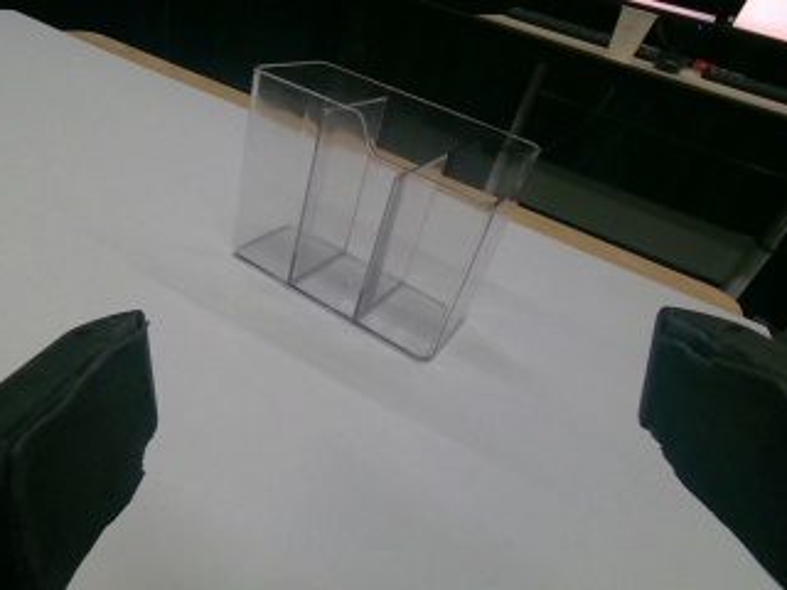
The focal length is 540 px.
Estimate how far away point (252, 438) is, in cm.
20.2
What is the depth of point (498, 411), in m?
0.248
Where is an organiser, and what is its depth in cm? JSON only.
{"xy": [382, 178], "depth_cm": 23.1}
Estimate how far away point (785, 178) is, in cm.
142.5
